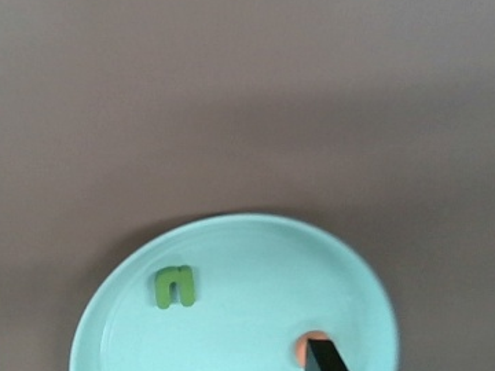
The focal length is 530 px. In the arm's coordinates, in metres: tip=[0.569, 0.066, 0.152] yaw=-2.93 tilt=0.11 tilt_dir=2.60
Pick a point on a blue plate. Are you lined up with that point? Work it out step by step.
Blue plate: at (275, 279)
Where the gripper would land: (146, 208)
Offset right in the picture ≈ 0.078 m
Offset up in the picture ≈ -0.048 m
Picture right, in the arm's axes = (cos(yaw), sin(yaw)) = (cos(-2.93), sin(-2.93)) = (-0.978, -0.210)
Picture up, in the arm's axes = (-sin(yaw), cos(yaw)) = (0.210, -0.978)
Move = offset right × picture right + offset up × picture up = 0.078 × (-0.978, -0.210) + (-0.048) × (0.210, -0.978) = (-0.086, 0.031) m
Target = tip + move = (0.569, 0.066) + (-0.086, 0.031) = (0.483, 0.097) m
Length of the move = √((-0.086)² + 0.031²) = 0.091 m
Lined up (within 0.02 m)? 0.091 ≥ 0.02, so no
